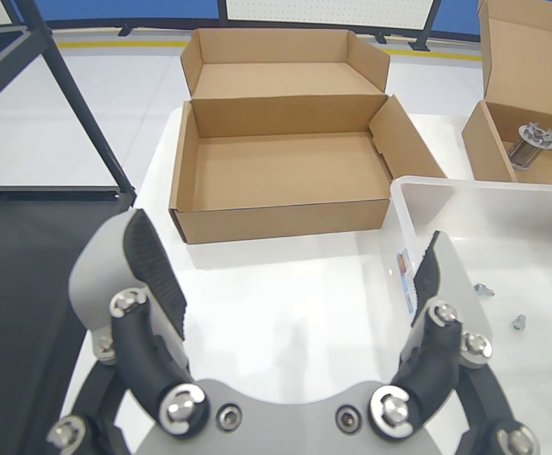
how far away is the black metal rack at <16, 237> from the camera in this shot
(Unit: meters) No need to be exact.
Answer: 0.56
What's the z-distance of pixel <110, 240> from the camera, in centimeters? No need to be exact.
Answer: 9
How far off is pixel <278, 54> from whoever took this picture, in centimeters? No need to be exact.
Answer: 57
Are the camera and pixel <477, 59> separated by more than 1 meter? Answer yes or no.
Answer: Yes.
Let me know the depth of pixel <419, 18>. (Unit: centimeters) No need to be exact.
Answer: 176
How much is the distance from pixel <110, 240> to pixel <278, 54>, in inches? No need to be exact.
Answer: 23
